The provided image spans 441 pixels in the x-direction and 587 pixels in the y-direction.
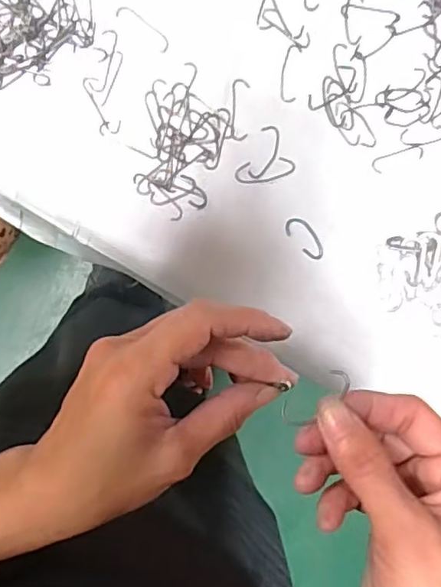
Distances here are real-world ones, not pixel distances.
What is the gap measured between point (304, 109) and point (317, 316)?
152mm

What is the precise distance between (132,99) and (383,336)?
25.0 cm

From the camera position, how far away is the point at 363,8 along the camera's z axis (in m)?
0.428

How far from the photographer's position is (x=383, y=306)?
17.05 inches

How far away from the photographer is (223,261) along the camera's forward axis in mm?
420

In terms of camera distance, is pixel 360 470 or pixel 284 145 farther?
pixel 284 145

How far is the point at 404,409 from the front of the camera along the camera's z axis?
245 millimetres

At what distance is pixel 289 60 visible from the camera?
0.423 metres

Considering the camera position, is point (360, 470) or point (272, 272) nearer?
point (360, 470)

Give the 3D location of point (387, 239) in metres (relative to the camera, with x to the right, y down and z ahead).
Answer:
(0.125, -0.040, 0.433)

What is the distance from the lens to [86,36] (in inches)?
15.82

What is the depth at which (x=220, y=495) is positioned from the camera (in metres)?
0.447

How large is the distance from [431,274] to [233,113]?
18.9cm

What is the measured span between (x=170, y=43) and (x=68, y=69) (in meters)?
0.073

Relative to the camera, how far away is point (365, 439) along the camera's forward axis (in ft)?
0.756

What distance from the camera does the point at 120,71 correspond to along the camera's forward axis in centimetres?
40.6

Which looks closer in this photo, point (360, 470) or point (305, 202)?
point (360, 470)

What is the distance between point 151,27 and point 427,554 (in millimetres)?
366

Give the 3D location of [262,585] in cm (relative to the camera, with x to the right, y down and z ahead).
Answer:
(2.8, 19.7, 39.3)

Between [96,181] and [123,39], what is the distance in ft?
0.332

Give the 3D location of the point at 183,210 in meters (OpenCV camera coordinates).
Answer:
(-0.026, -0.059, 0.413)
